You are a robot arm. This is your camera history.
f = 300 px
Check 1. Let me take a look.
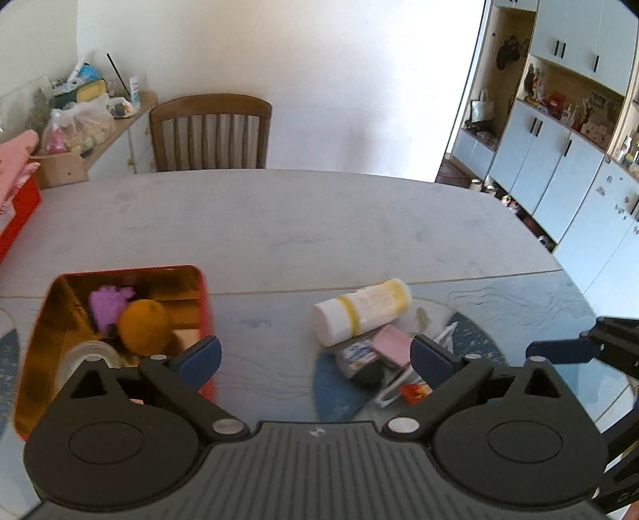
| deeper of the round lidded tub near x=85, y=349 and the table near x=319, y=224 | the table |
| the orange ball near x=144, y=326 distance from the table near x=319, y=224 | 29.4 centimeters |
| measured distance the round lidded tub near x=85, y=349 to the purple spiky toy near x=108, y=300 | 5.5 centimeters |
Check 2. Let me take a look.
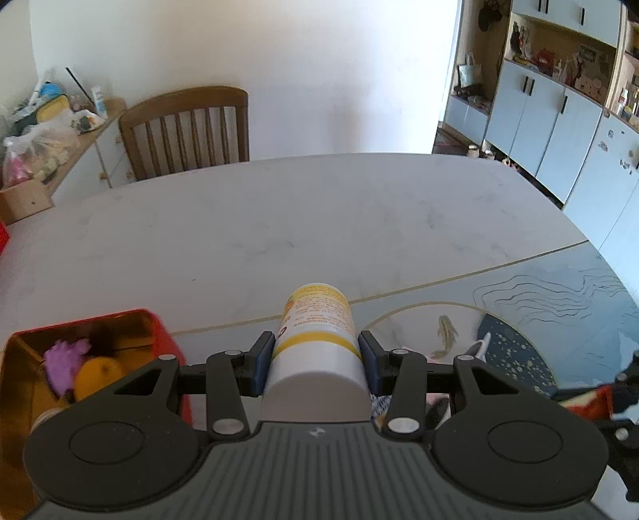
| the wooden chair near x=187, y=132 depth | 89.9 centimeters |
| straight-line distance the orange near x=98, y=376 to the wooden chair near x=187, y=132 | 96.4 centimeters |
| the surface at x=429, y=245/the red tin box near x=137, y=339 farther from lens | the surface at x=429, y=245 |
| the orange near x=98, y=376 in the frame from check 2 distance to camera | 15.9 centimeters |
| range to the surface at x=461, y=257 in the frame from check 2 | 33.4 centimeters |
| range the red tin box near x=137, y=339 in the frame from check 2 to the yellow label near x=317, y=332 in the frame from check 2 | 18.4 centimeters |
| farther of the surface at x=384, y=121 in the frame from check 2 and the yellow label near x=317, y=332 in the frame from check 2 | the surface at x=384, y=121 in the frame from check 2 |
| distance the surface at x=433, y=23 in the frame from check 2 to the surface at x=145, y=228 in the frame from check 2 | 122.5 centimeters |
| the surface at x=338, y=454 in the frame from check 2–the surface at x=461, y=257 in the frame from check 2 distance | 33.3 centimeters |
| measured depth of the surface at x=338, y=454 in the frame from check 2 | 5.3 centimeters |
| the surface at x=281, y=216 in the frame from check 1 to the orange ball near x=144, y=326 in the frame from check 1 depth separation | 22.6 centimeters |
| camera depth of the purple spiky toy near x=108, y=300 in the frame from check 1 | 23.4 centimeters |
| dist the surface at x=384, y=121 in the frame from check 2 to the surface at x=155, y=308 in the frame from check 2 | 115.9 centimeters |
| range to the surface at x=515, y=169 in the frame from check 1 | 199.3 centimeters |
